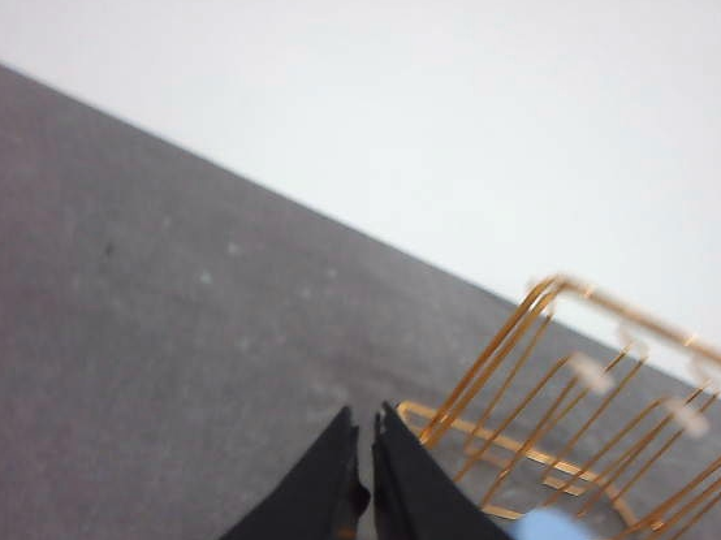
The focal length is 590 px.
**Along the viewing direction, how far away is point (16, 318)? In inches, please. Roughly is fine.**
about 14 in

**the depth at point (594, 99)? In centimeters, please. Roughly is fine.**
about 73 cm

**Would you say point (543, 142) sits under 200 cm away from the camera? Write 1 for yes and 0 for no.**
1

